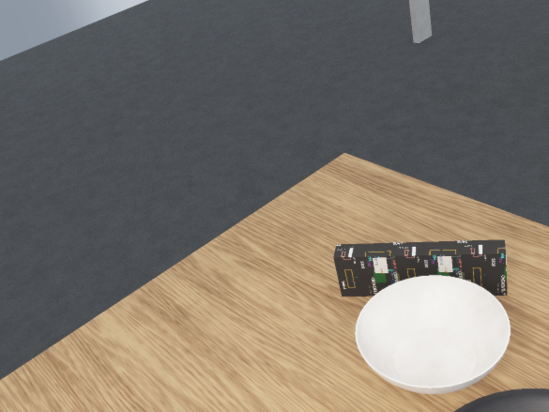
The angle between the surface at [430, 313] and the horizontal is 46 deg.
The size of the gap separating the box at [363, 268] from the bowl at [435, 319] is 0.7 in.
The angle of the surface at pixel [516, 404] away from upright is 49 deg.
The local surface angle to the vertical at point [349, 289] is 0 deg.
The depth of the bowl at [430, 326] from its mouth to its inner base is 1.6 in.
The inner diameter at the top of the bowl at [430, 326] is 5.1 in.
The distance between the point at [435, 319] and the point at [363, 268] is 3.4 in.
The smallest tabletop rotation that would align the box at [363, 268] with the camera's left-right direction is 13 deg.
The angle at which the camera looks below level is 33 deg.
